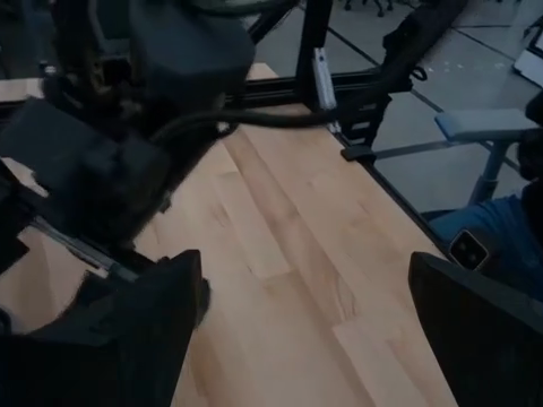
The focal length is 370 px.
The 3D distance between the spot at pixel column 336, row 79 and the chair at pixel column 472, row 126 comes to 36.5 cm.
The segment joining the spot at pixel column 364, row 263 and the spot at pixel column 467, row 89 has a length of 316.3 cm.
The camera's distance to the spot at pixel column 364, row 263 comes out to 44.8 cm.
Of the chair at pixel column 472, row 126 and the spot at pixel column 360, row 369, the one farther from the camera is the chair at pixel column 472, row 126.
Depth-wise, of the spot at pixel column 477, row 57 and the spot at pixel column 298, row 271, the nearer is the spot at pixel column 298, row 271.
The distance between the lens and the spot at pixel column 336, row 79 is 76.7 cm.
